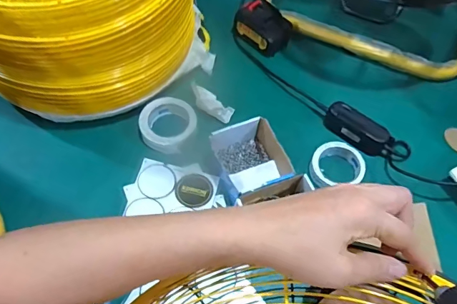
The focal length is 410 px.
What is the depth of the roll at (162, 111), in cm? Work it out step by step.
Opposite edges: (138, 125), (197, 125)
Actual size ~ 11.6 cm
Apparent size = 197 - 138 = 59 px
Distance = focal length * actual size / apparent size = 410 * 11.6 / 59 = 80.6 cm
